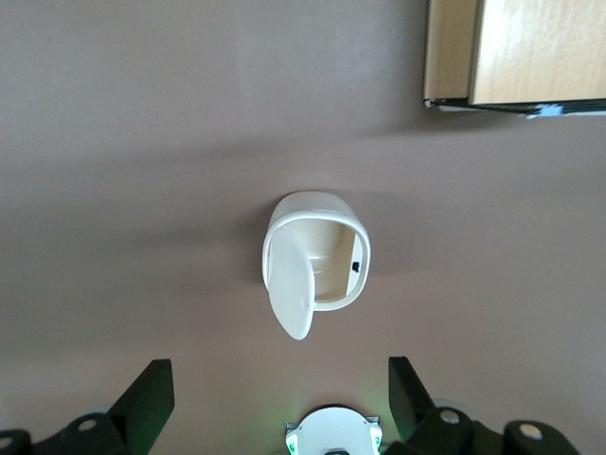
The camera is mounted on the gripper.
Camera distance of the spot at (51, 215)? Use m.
0.56 m
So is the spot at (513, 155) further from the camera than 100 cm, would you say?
Nope
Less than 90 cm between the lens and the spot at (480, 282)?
Yep
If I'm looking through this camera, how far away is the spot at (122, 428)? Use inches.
4 in
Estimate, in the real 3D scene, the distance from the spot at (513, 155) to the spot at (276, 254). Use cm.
39 cm
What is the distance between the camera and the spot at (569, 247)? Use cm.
60 cm
